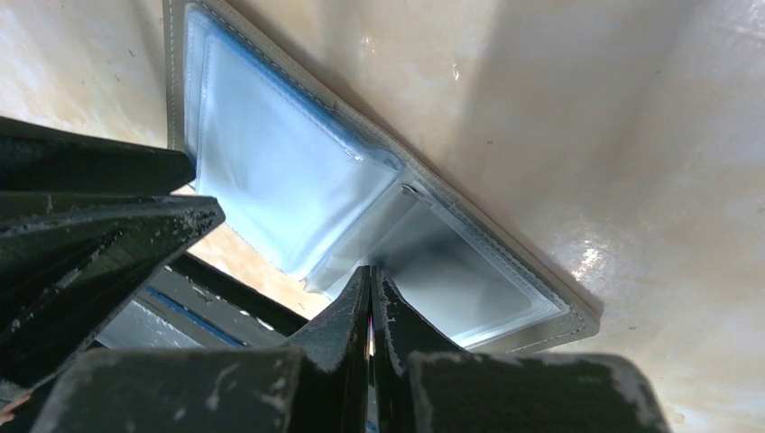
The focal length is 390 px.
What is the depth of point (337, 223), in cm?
13.8
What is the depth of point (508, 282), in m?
0.122
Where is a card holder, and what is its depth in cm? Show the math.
Pixel: (336, 203)
Edge pixels: (168, 68), (518, 350)
Span in pixels = √((518 - 168)² + (350 - 68)²) = 449 px
Physical span ≈ 16.2 cm
Depth = focal length · physical span / span in pixels = 390 · 16.2 / 449 = 14.1 cm
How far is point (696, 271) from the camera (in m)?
0.093
